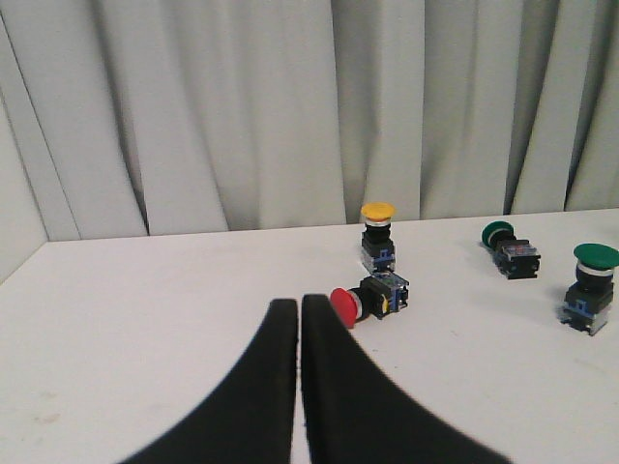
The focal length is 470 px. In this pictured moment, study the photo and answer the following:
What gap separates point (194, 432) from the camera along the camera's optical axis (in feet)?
0.204

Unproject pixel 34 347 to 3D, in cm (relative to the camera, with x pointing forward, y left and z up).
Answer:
(47.5, 27.4, -13.6)

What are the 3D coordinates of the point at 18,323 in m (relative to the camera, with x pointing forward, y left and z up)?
(0.516, 0.314, -0.122)

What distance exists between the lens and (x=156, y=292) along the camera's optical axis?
553mm

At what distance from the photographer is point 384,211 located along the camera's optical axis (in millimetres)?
535

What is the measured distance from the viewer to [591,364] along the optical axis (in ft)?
1.319

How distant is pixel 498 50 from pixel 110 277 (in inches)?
21.61

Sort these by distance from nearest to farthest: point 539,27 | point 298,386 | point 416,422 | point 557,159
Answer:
point 416,422 < point 298,386 < point 539,27 < point 557,159

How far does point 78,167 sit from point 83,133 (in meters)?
0.050

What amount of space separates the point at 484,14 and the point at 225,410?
0.592 m

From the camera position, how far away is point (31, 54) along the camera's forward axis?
0.572 m

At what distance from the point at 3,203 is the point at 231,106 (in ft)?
1.023

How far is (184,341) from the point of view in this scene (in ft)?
1.532

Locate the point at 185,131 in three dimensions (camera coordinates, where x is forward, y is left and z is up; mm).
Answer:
(619, 162, 103)

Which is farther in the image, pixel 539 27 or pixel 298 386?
pixel 539 27

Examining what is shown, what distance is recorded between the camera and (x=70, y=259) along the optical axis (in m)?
0.640

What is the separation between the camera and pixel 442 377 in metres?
0.398

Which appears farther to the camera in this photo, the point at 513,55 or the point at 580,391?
the point at 513,55

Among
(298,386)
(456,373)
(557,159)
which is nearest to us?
(298,386)

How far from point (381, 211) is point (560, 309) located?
203mm

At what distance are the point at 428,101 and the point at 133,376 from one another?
47.4cm

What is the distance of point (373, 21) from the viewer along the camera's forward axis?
1.837ft

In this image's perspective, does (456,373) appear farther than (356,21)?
No
